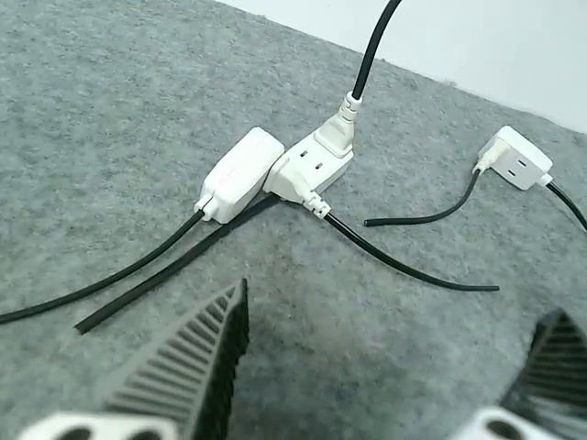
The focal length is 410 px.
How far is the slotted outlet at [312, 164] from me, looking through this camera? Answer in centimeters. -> 24.6 centimeters.
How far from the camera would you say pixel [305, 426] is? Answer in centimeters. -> Around 17.3 centimeters.
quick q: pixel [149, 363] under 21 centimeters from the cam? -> Yep
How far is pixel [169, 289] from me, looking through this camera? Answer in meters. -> Close to 0.190 meters.
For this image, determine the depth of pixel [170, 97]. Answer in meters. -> Somewhere near 0.274 meters.
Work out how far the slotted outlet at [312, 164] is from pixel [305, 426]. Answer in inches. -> 5.5 inches or so.
